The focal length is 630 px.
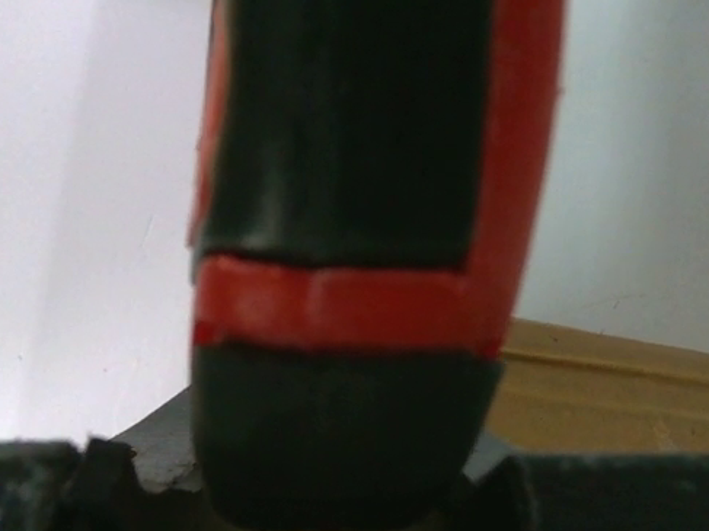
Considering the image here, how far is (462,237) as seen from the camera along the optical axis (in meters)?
0.057

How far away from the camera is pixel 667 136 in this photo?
1.155ft

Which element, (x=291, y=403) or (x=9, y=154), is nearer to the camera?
(x=291, y=403)

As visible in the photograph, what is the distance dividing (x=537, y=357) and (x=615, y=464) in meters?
0.168

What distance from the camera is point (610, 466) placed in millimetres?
36

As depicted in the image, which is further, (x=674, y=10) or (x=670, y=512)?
(x=674, y=10)

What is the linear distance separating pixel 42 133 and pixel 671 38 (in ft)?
2.201

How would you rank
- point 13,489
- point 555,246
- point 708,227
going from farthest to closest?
1. point 555,246
2. point 708,227
3. point 13,489

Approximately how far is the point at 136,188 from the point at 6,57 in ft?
0.749

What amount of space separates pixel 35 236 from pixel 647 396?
0.701 m

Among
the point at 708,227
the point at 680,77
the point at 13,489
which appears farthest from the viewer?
the point at 680,77

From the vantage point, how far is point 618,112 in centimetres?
40.5

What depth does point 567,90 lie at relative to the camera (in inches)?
18.80

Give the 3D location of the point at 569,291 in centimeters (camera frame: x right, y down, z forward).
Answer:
(14.2, 1.7, 42.7)

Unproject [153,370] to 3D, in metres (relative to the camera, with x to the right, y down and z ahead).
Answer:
(-0.238, 0.124, 0.724)

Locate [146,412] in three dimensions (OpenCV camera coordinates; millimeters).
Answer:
(-244, 172, 716)

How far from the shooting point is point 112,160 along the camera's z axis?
749 mm

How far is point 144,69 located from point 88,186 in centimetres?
16.7

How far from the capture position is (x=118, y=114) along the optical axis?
0.758m

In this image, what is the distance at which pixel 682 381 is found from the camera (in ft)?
0.682

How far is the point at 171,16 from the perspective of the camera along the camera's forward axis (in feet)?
2.594

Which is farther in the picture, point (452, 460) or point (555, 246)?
point (555, 246)

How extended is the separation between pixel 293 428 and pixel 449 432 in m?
0.016
